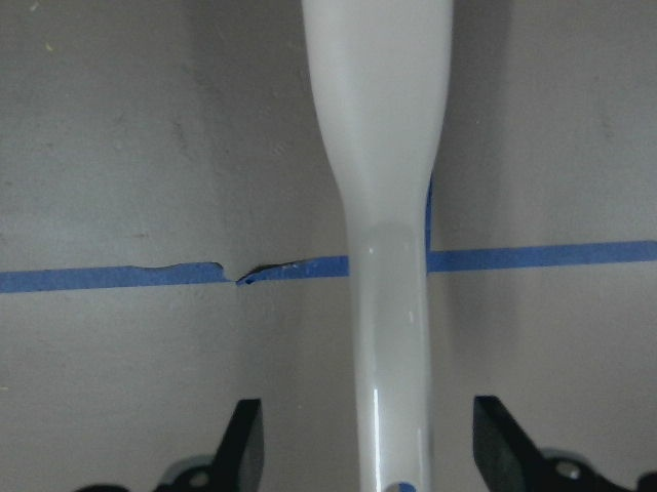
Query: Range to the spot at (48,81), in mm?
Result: The camera is 173 mm from the spot at (48,81).
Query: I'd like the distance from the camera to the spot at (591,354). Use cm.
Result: Its depth is about 22.8 cm.
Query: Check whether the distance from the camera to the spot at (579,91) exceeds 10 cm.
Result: yes
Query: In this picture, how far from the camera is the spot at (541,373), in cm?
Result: That's 23.2 cm.
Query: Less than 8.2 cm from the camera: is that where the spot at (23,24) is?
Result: no
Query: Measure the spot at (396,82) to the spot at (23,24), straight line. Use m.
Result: It comes to 0.136 m.
